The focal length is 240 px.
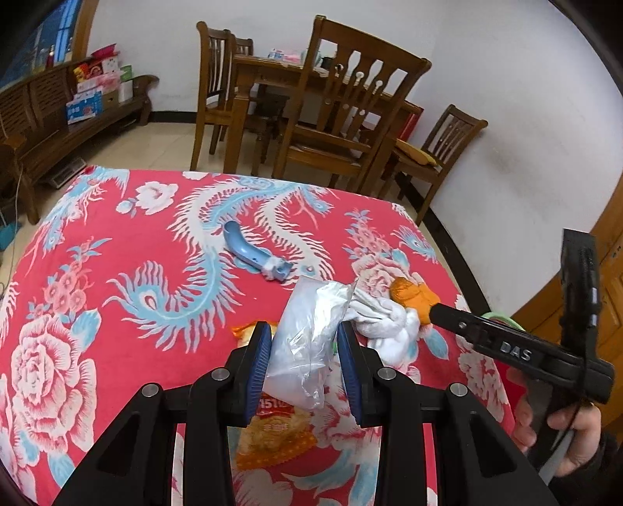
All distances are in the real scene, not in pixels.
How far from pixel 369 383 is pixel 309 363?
4.2 centimetres

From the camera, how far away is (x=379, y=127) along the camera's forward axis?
0.79 meters

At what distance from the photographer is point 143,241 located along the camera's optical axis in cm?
19.8

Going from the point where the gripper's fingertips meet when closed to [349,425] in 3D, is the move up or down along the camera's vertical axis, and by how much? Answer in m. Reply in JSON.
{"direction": "down", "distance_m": 0.081}

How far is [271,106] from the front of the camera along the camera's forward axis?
149.4 centimetres

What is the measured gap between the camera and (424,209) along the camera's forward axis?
1489 millimetres

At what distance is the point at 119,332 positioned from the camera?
0.14 meters

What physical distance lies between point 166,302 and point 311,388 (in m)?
0.13

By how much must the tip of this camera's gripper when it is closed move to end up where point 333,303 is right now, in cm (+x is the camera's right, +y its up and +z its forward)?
(1.4, 1.6, -0.9)

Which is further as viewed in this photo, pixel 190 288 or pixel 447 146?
pixel 447 146

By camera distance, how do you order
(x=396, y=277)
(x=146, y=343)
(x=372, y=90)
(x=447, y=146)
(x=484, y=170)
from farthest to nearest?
(x=447, y=146) > (x=484, y=170) > (x=372, y=90) > (x=396, y=277) > (x=146, y=343)

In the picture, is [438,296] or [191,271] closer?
[191,271]

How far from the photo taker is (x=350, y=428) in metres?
0.14

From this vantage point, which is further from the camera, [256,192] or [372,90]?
[372,90]

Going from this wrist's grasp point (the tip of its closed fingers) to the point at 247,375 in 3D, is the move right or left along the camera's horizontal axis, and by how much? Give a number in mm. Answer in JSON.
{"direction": "left", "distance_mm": 21}

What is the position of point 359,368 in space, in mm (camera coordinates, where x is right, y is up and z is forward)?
(20, -38, 82)

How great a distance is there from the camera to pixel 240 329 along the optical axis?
15.6 cm

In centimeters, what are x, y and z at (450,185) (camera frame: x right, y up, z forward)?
(101.3, 57.2, 140.4)

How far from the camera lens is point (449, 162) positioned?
1.23 m

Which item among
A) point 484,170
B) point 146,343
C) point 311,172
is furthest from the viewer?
point 311,172

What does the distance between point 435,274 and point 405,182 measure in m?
1.80

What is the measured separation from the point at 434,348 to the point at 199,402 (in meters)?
0.23

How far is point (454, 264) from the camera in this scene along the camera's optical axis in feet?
4.42

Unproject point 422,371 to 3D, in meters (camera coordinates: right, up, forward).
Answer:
(0.110, -0.099, 0.192)

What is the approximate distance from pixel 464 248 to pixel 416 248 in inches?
49.40

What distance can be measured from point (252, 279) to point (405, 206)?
1.80 meters

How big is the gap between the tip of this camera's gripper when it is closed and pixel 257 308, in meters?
0.07
